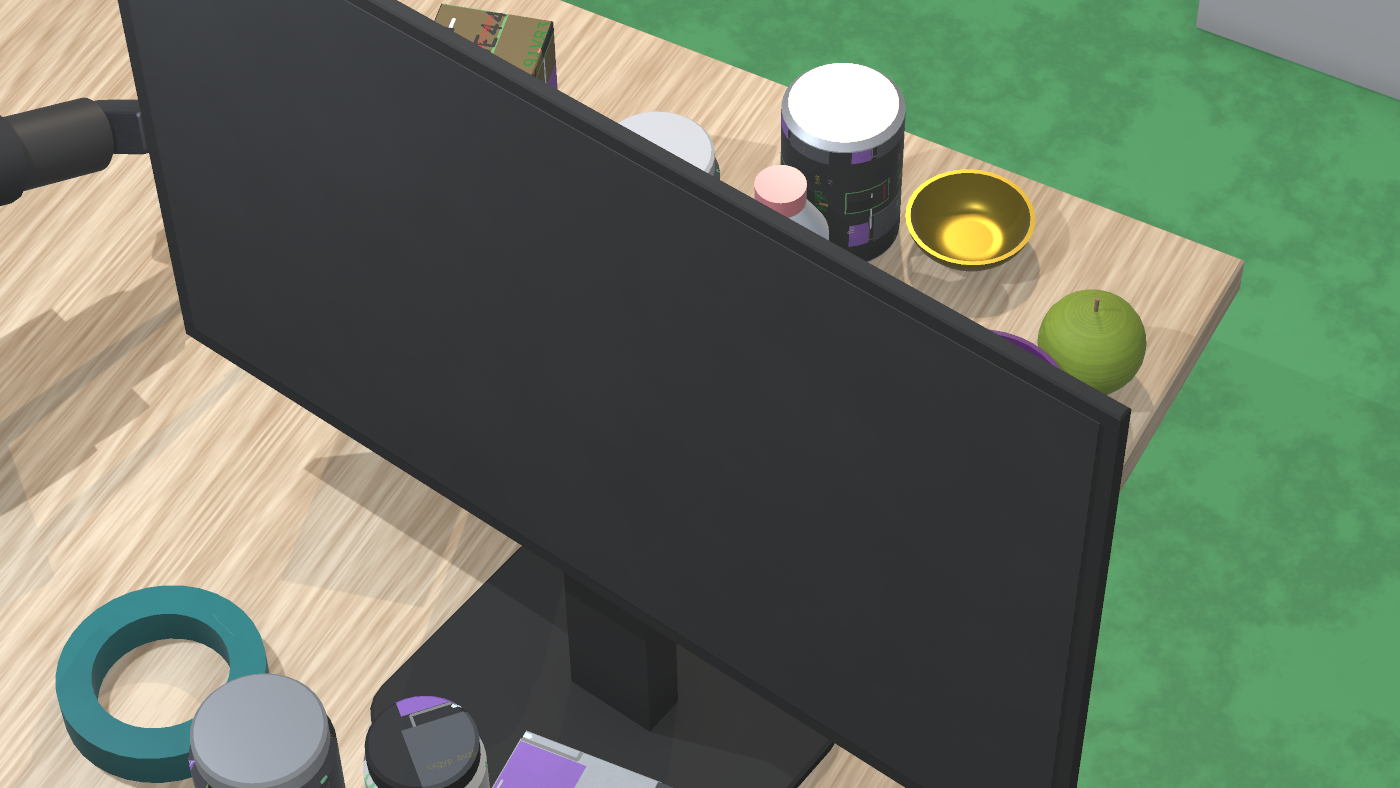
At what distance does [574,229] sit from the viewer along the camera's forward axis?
1.472 metres

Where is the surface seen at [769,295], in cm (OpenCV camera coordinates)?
(3.0, -4.2, 140.5)

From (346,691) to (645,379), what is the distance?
37.8 cm

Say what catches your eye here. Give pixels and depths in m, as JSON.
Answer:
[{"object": "bowl", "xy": [970, 219], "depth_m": 2.021}, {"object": "monitor", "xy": [638, 412], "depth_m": 1.541}]

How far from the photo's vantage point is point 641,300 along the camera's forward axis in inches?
58.06

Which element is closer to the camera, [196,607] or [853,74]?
[196,607]

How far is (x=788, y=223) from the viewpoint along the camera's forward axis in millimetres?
1370

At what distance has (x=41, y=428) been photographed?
1929 mm

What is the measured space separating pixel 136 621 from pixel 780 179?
44.1 cm

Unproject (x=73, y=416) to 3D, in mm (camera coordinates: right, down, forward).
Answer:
(-372, 13, 1935)

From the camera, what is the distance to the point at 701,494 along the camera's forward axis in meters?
1.553

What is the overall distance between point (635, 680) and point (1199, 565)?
1308mm

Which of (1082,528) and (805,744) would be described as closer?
(1082,528)

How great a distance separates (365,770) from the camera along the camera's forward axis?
64.03 inches

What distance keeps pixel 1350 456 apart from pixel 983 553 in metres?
1.682

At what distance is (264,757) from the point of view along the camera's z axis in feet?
5.289

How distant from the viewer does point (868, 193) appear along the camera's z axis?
1.951m

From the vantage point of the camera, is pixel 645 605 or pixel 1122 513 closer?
pixel 645 605
